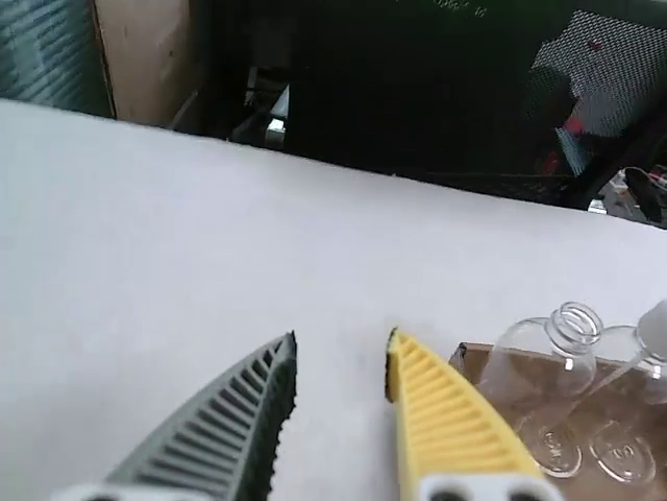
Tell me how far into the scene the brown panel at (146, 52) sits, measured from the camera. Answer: 41.8 in.
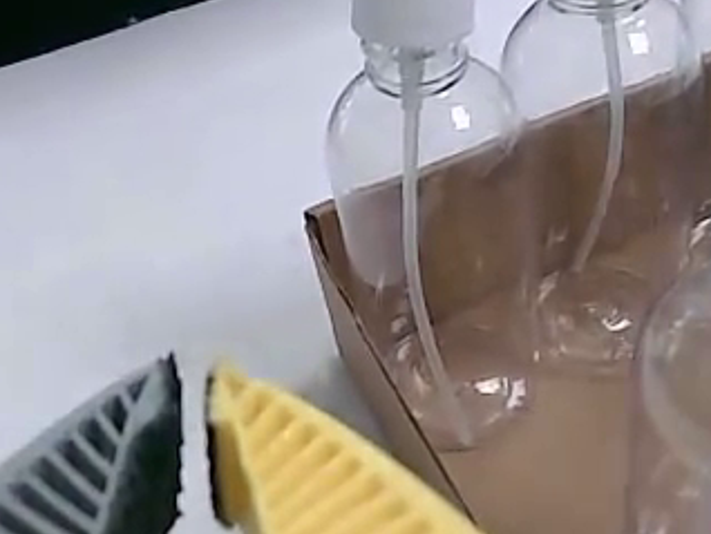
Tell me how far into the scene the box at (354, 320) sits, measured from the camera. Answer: 9.3 in.
